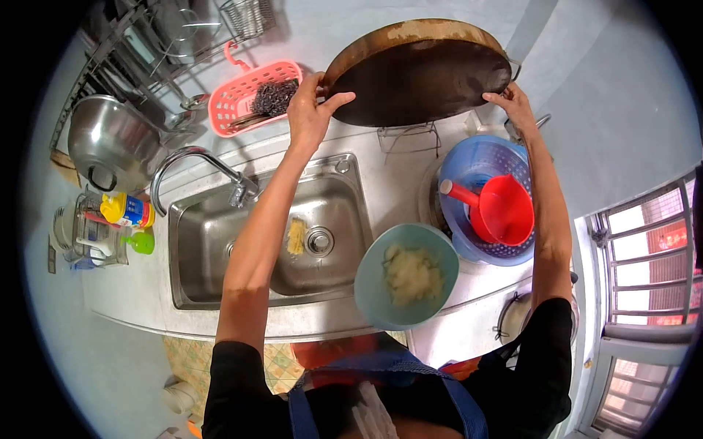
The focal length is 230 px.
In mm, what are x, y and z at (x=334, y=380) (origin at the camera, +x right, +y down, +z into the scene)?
(-42, 204, 225)

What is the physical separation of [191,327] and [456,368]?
0.805 m

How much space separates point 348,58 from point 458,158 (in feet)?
1.292

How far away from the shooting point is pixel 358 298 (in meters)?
0.470

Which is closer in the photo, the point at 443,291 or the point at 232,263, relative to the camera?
the point at 232,263

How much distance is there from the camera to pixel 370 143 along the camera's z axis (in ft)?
2.073

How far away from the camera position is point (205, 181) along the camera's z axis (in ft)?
2.073

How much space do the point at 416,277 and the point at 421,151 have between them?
1.145 feet

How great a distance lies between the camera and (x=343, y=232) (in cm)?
78.9

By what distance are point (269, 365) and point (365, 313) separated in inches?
51.70

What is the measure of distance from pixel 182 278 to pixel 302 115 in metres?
0.785

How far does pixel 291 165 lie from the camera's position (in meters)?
0.276

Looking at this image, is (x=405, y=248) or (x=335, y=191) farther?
(x=335, y=191)

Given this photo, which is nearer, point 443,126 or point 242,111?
point 242,111

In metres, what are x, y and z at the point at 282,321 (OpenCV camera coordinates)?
(-0.230, 0.281, 0.534)

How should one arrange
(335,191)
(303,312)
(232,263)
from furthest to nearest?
(335,191)
(303,312)
(232,263)

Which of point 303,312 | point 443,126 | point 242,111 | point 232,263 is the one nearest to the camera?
point 232,263

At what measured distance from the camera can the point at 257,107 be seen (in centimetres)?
36.2

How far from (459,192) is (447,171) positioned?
8.7 centimetres

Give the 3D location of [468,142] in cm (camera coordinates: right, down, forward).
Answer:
(25.4, -19.0, 50.7)

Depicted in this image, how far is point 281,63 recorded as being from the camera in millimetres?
321

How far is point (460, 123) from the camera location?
65.8cm

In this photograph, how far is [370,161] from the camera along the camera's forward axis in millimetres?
624
